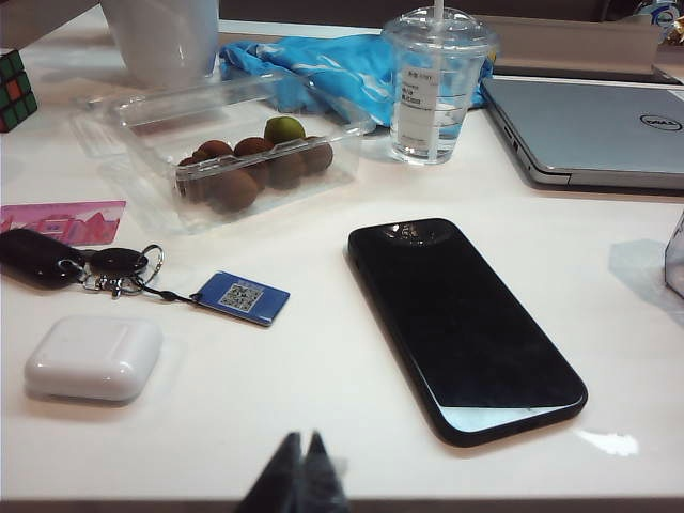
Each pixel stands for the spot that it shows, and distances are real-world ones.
[request] What is the direct line distance between the spot at (171, 306) and the spot at (219, 315)?
[reply] 3 cm
[request] Answer this for the image: the spot at (424, 421) closer to the camera than the spot at (219, 315)? Yes or no?
[reply] Yes.
[request] Is the spot at (403, 183) set back farther from the camera than the spot at (578, 245)? Yes or no?
[reply] Yes.
[request] How far into the scene is the spot at (633, 281), counting from the camera?
[reply] About 33 cm.
[request] Distance from camera: which is greater, the spot at (342, 451) or the spot at (171, 306)?
[reply] My answer is the spot at (171, 306).
